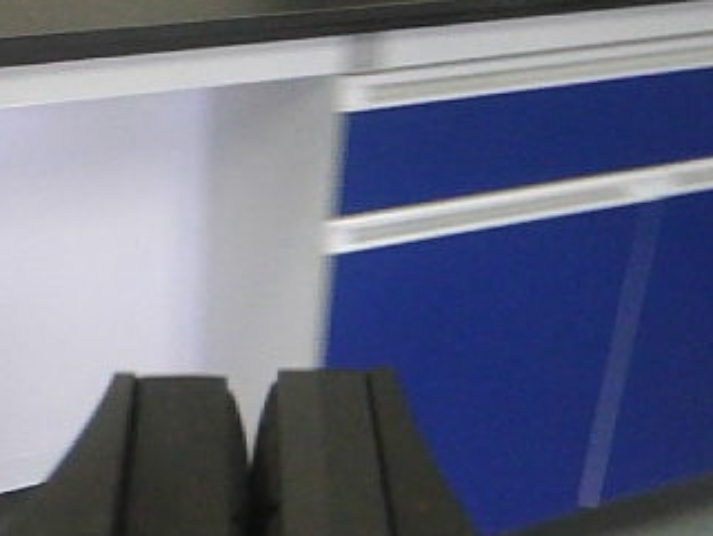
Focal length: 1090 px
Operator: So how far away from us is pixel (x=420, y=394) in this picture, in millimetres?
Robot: 1172 mm
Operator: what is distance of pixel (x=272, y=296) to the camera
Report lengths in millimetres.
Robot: 1178 mm
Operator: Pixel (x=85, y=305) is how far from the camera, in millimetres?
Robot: 1359 mm
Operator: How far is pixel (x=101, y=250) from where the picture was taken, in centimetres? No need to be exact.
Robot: 133 cm
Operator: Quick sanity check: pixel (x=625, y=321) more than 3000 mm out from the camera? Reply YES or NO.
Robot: NO
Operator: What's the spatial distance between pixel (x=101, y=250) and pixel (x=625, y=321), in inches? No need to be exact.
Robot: 24 in
